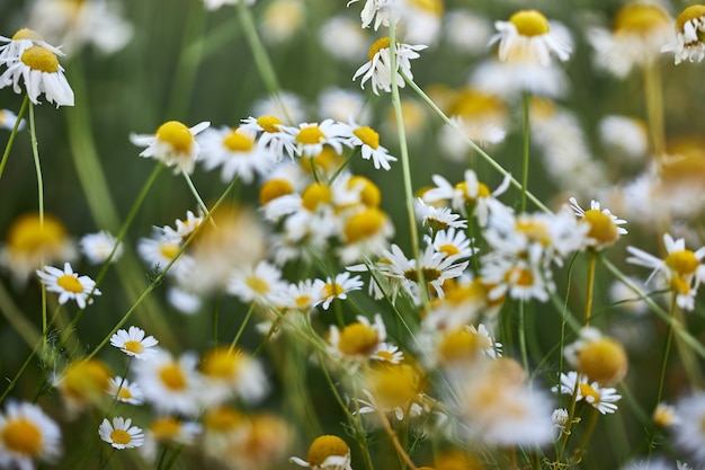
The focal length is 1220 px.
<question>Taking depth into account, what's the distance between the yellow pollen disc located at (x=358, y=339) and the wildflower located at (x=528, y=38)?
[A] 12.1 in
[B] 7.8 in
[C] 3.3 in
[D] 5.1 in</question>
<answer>[C]</answer>
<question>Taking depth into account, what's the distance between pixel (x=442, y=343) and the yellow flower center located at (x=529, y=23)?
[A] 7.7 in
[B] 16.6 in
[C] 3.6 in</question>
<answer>[C]</answer>
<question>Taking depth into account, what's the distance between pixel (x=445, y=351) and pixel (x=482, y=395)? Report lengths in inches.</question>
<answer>0.4 in</answer>
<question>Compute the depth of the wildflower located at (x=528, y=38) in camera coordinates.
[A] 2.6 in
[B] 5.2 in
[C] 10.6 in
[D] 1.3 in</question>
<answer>[C]</answer>
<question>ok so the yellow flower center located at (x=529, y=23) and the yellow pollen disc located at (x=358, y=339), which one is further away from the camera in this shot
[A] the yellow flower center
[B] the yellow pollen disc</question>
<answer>[A]</answer>
